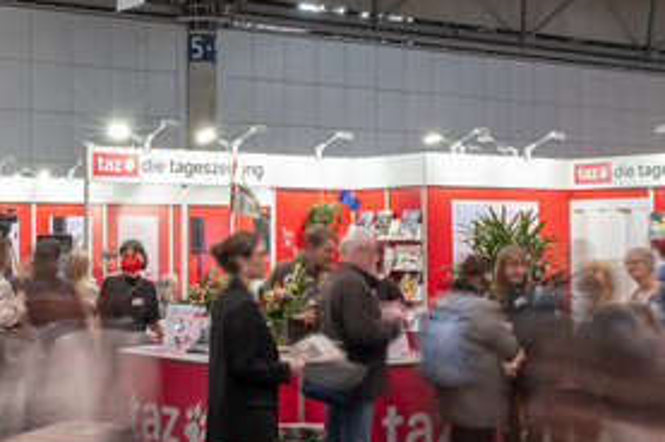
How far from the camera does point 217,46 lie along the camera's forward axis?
1755 centimetres

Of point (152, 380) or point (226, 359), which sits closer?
point (226, 359)

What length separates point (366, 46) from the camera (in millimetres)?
19200

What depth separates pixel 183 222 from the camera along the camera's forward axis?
12.3 meters

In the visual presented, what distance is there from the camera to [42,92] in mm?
16237

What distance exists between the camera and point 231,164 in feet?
39.4

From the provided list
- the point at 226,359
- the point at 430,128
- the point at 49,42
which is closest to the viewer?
the point at 226,359

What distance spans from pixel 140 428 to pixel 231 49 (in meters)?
11.1

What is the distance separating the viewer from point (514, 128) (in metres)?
20.9

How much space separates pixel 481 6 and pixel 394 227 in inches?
295

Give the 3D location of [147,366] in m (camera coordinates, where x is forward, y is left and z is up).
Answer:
(7.23, 1.12, -0.88)

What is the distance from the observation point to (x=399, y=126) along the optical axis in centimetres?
1958

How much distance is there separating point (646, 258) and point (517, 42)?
14.2 metres

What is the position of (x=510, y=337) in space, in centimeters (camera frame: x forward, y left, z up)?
(604, -87, -58)

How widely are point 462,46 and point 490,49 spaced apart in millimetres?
569

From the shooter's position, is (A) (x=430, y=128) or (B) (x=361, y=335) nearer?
(B) (x=361, y=335)

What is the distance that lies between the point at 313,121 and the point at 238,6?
7.34 ft

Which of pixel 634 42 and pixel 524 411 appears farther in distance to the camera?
pixel 634 42

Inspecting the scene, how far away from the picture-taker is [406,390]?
22.7ft

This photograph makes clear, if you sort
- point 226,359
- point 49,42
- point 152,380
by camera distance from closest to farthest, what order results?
1. point 226,359
2. point 152,380
3. point 49,42

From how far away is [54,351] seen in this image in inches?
141

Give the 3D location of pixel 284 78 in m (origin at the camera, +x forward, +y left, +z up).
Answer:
(18.24, 0.73, 2.14)

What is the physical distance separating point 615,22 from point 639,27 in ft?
1.91
